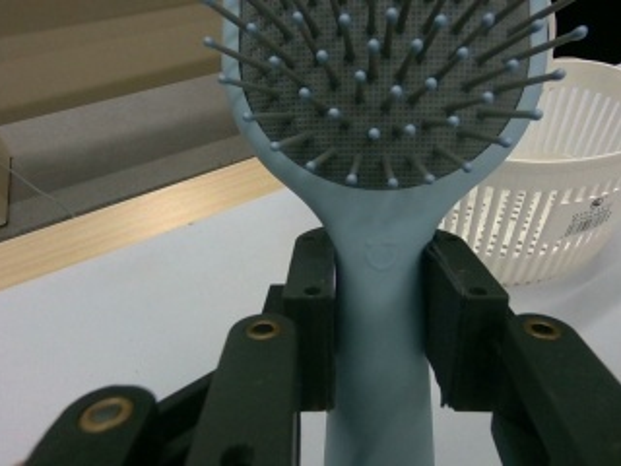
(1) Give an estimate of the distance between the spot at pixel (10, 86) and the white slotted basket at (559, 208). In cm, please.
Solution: 156.4
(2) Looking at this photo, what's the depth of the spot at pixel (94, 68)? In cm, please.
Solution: 138.3
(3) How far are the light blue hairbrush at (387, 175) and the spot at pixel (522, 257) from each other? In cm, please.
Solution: 19.6
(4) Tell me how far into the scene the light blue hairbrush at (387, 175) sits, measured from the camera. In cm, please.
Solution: 8.3
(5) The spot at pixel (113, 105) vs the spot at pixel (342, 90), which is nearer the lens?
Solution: spot at pixel (342, 90)
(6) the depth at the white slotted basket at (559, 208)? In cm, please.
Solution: 21.5
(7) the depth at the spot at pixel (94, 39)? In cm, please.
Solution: 133.3
